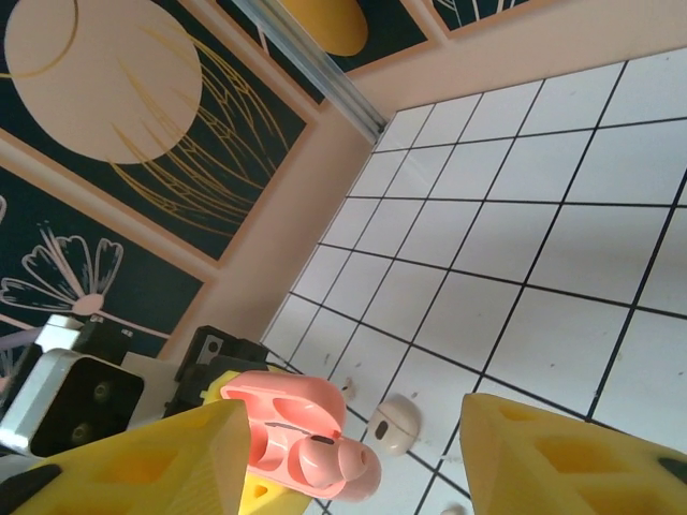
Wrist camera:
Prompt: is the camera less than 110 cm away from pixel column 18, row 32
Response: yes

Prompt: Checking: how far is pixel column 674, row 254 from my camera right now?
Response: 34.4 cm

Prompt: Compute the norm of the vector from pixel column 520, row 128 to pixel column 366, row 59.
Response: 31.1 cm

Prompt: What's the distance to pixel column 357, row 152 from the camera position?
Response: 87.1 cm

Prompt: camera to pixel column 338, row 267 distance pls
Response: 67.4 cm

Prompt: Looking at this photo, what's the depth of pixel column 511, row 303?
Response: 42.6 cm

